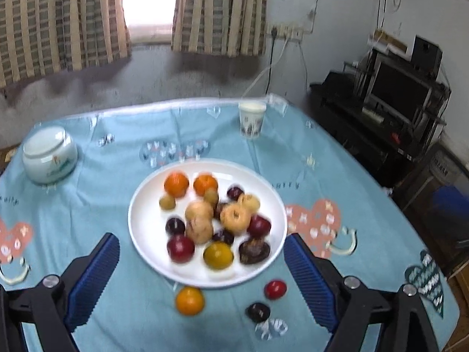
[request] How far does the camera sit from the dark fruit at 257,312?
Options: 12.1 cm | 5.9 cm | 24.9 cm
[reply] 24.9 cm
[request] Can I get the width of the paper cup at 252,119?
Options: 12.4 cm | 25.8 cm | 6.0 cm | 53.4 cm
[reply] 6.0 cm
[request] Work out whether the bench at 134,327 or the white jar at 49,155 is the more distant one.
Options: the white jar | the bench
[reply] the white jar
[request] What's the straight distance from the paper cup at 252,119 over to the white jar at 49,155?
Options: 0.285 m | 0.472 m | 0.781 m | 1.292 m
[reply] 0.472 m
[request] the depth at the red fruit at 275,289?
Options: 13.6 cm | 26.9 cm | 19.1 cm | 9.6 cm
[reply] 26.9 cm
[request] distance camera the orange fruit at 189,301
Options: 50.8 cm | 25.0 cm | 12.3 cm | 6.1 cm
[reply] 25.0 cm
